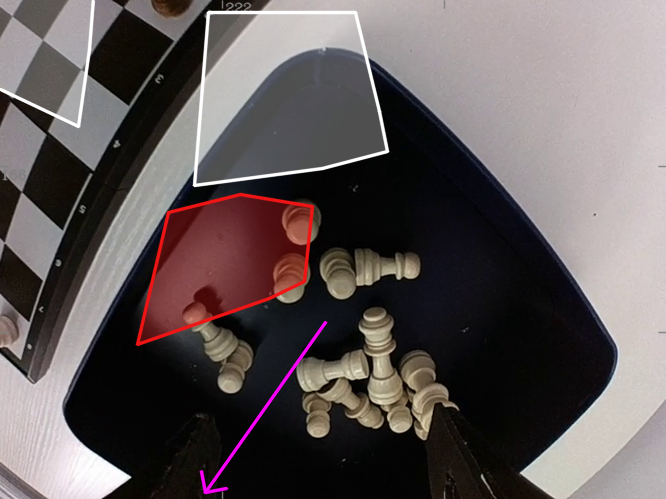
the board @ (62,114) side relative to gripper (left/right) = left
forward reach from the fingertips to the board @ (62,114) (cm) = 7
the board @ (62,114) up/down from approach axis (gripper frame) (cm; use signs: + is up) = +9
